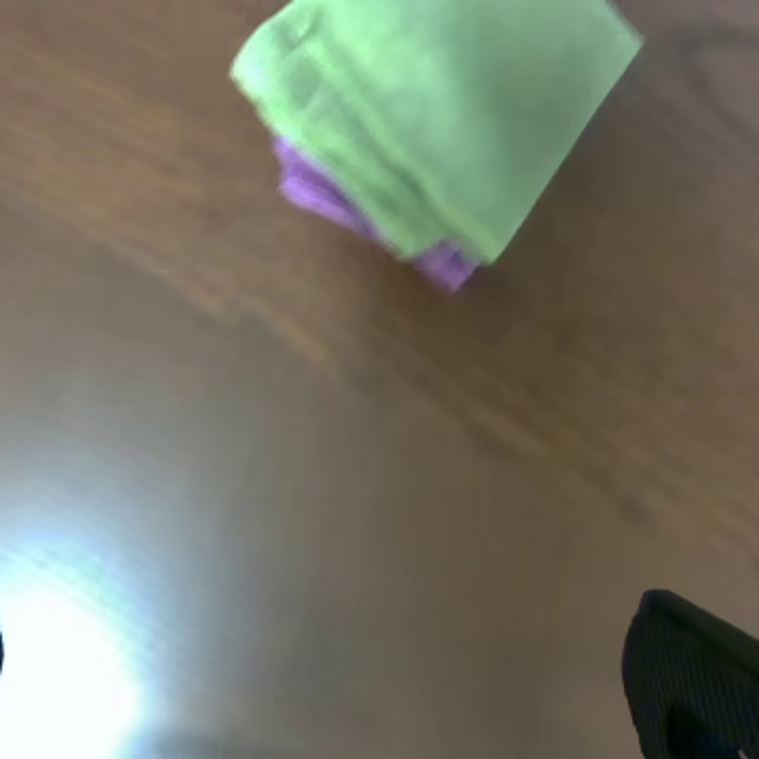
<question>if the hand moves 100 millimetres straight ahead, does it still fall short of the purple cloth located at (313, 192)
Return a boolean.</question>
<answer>True</answer>
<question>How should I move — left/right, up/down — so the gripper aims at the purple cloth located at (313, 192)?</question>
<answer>3 millimetres to the right and 8 millimetres up to line up with the purple cloth located at (313, 192).</answer>
